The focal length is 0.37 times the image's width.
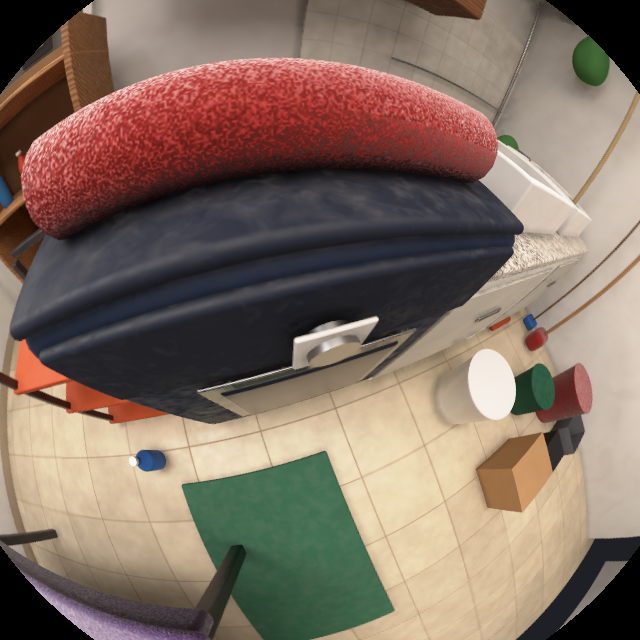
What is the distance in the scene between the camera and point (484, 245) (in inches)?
11.65

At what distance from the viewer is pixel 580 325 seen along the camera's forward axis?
1035 mm

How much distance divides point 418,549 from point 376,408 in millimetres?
838

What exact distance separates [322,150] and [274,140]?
54 millimetres

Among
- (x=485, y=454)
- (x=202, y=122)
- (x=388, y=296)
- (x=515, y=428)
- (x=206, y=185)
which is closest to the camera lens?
(x=202, y=122)

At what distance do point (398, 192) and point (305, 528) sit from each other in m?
1.172

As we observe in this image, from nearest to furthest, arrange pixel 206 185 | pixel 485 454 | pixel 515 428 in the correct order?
pixel 206 185 < pixel 485 454 < pixel 515 428

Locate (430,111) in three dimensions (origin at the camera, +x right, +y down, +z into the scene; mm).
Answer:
(134, -254, 184)

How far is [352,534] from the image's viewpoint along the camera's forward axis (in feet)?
2.412

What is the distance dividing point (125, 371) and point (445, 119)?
51.5 centimetres

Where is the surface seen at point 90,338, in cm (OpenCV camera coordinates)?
(-22.7, 1.8, 15.4)

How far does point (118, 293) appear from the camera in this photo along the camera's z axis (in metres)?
0.153

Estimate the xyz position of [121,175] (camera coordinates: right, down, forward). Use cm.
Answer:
(-18.6, -13.5, 13.5)

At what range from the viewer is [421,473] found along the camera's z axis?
0.920m

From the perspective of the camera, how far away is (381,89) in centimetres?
16.1

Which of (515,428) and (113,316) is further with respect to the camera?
(515,428)

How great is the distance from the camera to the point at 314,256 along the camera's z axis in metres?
0.219

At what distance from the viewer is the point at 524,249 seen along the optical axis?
46.3 cm

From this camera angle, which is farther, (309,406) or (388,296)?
(309,406)

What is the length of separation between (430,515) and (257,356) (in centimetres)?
123.5

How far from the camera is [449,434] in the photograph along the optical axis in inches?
40.42

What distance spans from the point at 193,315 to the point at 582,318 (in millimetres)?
2311
